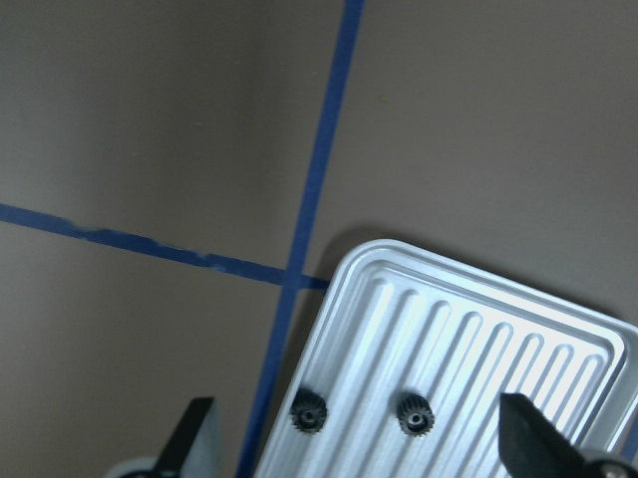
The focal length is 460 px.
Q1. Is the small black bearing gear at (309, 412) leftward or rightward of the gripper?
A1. left

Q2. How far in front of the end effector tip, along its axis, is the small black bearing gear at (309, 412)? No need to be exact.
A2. about 116mm

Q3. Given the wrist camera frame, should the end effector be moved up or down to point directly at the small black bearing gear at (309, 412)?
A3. down

